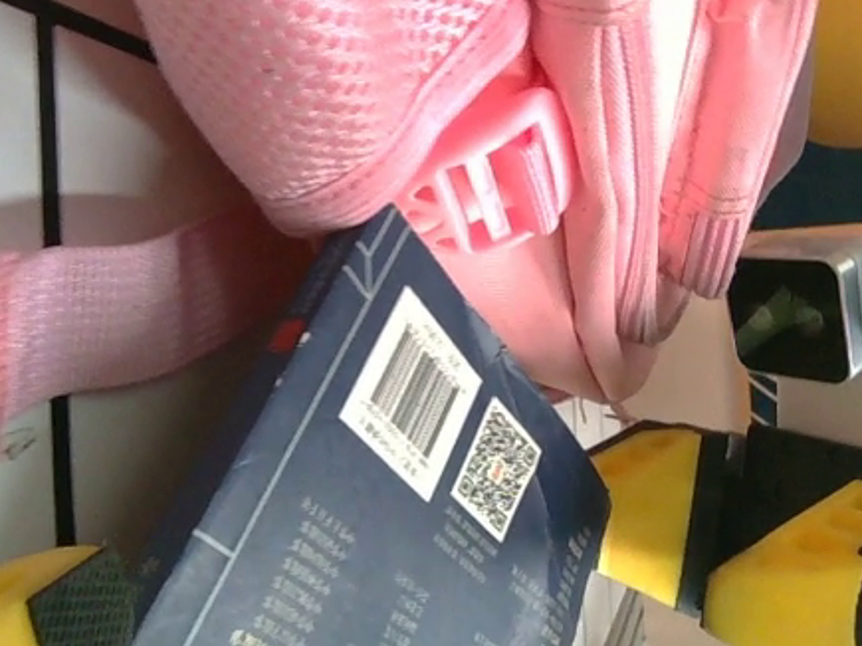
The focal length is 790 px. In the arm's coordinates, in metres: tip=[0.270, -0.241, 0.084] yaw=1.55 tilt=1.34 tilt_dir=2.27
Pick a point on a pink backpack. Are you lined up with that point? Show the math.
Pink backpack: pixel (526, 34)
Where the gripper would land if it went straight down: (153, 577)
Offset right in the picture ~ 0.026 m
Offset up in the picture ~ 0.092 m
Picture right, in the arm's axes = (cos(yaw), sin(yaw)) = (cos(1.55), sin(1.55)) = (0.021, 1.000)
Picture up, in the arm's axes = (-sin(yaw), cos(yaw)) = (-1.000, 0.021)
Move = offset right * picture right + offset up * picture up = 0.026 * (0.021, 1.000) + 0.092 * (-1.000, 0.021) = (-0.091, 0.028) m
New position = tip + move = (0.270, -0.241) + (-0.091, 0.028) = (0.179, -0.213) m
Length of the move = sqrt((-0.091)**2 + 0.028**2) = 0.095 m
Lined up (within 0.02 m)? 0.095 >= 0.02, so no
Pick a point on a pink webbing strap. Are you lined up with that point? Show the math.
Pink webbing strap: pixel (18, 329)
Where the gripper would land if it went straight down: (153, 577)
Offset right in the picture ~ -0.006 m
Offset up in the picture ~ 0.036 m
Picture right, in the arm's axes = (cos(yaw), sin(yaw)) = (cos(1.55), sin(1.55)) = (0.021, 1.000)
Picture up, in the arm's axes = (-sin(yaw), cos(yaw)) = (-1.000, 0.021)
Move = offset right * picture right + offset up * picture up = -0.006 * (0.021, 1.000) + 0.036 * (-1.000, 0.021) = (-0.036, -0.005) m
New position = tip + move = (0.270, -0.241) + (-0.036, -0.005) = (0.234, -0.246) m
Length of the move = sqrt((-0.036)**2 + (-0.005)**2) = 0.036 m
Lined up (within 0.02 m)? 0.036 >= 0.02, so no
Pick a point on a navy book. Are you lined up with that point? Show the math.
Navy book: pixel (367, 569)
Where the gripper would land if it went straight down: (153, 577)
Offset right in the picture ~ 0.042 m
Offset up in the picture ~ -0.001 m
Picture right, in the arm's axes = (cos(yaw), sin(yaw)) = (cos(1.55), sin(1.55)) = (0.021, 1.000)
Picture up, in the arm's axes = (-sin(yaw), cos(yaw)) = (-1.000, 0.021)
Move = offset right * picture right + offset up * picture up = 0.042 * (0.021, 1.000) + (-0.001) * (-1.000, 0.021) = (0.002, 0.042) m
New position = tip + move = (0.270, -0.241) + (0.002, 0.042) = (0.272, -0.199) m
Length of the move = sqrt(0.002**2 + 0.042**2) = 0.042 m
Lined up (within 0.02 m)? 0.042 >= 0.02, so no
